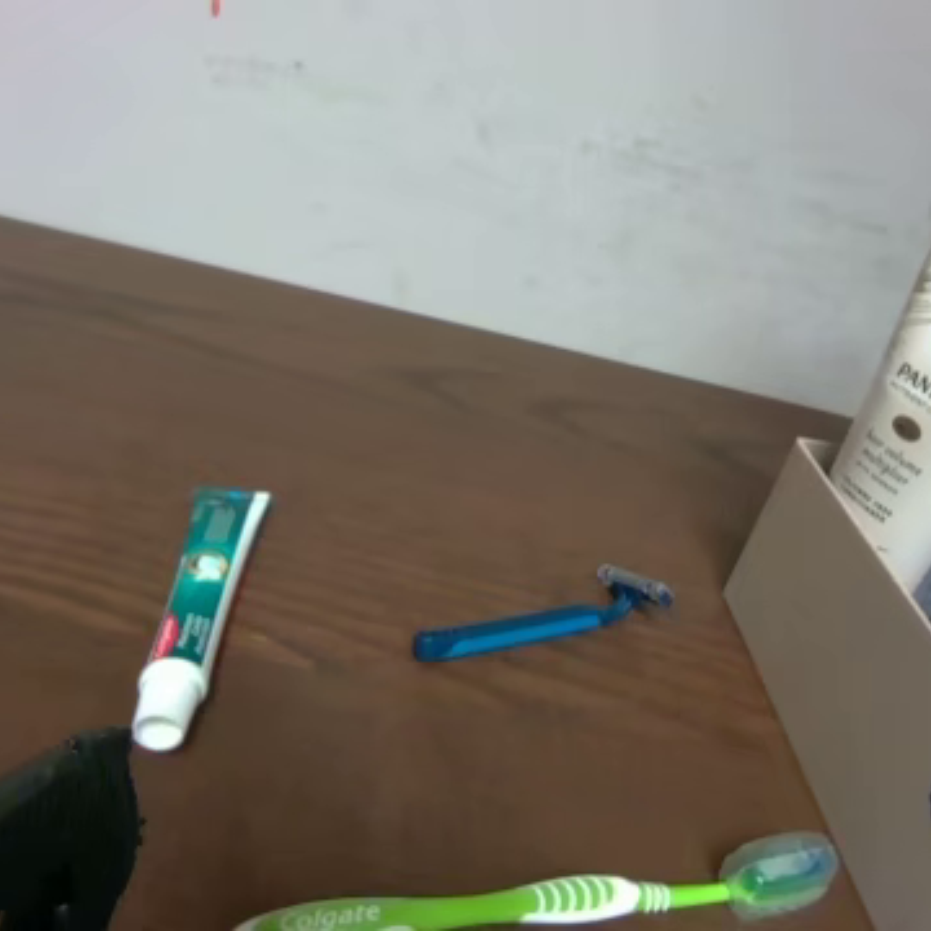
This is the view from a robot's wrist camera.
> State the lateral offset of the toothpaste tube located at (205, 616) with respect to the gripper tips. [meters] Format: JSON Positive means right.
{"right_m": -0.111}
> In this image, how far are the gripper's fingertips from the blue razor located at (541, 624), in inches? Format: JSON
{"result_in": 10.2}
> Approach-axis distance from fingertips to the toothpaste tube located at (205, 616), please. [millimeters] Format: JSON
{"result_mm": 172}
